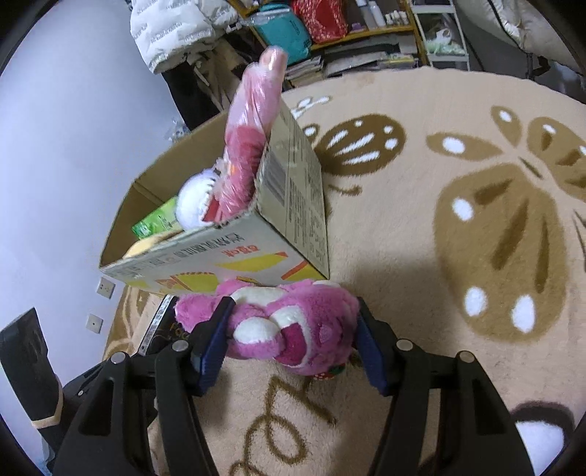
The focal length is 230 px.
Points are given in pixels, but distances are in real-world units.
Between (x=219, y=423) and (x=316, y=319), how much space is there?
170 mm

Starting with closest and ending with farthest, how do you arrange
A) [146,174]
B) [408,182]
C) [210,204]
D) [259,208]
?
[259,208], [210,204], [408,182], [146,174]

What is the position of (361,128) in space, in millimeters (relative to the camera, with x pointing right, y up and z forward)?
(89, 147, 255)

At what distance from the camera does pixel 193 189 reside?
0.641ft

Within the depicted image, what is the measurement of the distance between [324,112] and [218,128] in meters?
0.187

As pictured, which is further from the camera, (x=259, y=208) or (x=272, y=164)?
(x=272, y=164)

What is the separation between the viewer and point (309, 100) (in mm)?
373

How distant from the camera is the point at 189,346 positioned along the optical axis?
72mm

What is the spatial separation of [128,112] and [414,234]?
1328 mm

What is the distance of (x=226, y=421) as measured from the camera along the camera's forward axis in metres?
0.155

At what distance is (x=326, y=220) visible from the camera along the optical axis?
220 millimetres

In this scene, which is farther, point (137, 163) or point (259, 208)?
point (137, 163)

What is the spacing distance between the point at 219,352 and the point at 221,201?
97 mm

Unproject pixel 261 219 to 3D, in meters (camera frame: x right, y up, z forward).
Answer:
(-0.015, 0.011, 0.107)

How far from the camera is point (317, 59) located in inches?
30.95

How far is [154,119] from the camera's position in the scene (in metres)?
0.929

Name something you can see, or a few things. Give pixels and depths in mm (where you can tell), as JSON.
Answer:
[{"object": "box", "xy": [293, 204], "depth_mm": 143}, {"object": "pink plush bear", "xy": [293, 325], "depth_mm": 95}, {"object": "wall", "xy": [55, 146]}]

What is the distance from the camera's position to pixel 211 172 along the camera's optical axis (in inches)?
8.08
